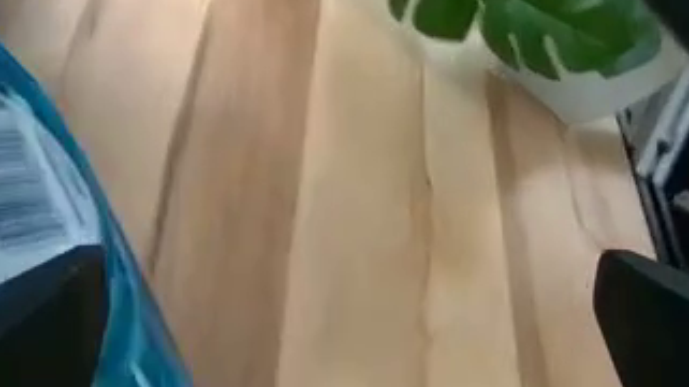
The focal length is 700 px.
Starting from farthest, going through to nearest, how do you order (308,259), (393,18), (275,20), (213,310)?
(393,18) > (275,20) > (308,259) > (213,310)

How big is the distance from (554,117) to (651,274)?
0.258 meters

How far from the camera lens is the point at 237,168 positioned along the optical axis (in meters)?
0.216

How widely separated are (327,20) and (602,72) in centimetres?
10.9

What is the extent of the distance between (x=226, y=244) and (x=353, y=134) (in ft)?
0.249

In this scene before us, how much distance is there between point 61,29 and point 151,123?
1.59 inches

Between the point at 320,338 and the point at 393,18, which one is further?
the point at 393,18

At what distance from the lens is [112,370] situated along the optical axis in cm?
12.0

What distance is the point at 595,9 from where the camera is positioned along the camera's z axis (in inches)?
9.76

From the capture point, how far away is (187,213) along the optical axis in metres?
0.197

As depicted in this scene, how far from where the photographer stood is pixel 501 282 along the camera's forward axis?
25.8 centimetres

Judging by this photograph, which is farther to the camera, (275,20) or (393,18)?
(393,18)

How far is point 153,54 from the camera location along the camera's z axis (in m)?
0.221

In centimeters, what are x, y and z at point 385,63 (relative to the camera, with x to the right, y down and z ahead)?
(1.7, -5.4, 29.0)

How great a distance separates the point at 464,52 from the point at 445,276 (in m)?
0.131

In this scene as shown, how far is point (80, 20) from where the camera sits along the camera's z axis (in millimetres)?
212

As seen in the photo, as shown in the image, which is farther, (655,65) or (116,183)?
(655,65)

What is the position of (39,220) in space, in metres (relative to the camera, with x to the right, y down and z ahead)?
(-0.053, 0.005, 0.117)

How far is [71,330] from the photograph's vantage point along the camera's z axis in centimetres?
9.0

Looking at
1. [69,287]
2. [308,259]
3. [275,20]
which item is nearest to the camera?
[69,287]

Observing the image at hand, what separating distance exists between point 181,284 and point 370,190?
8.4 centimetres

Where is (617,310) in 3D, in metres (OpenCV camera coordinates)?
(0.040, 0.017, 0.105)

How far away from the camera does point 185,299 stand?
0.183m
